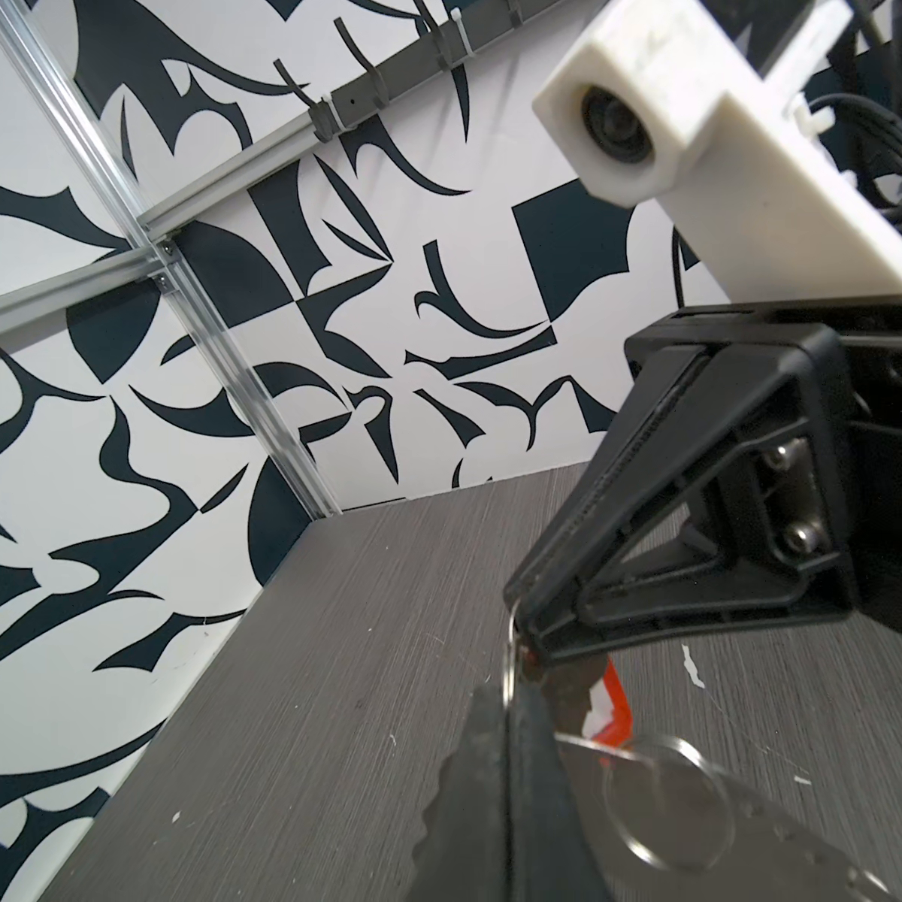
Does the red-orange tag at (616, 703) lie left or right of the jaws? Right, judging by the image.
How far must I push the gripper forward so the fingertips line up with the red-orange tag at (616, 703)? About 0.9 inches, forward only.
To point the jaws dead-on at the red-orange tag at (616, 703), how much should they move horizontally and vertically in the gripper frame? The gripper should go 1.2 inches right and 1.0 inches down.
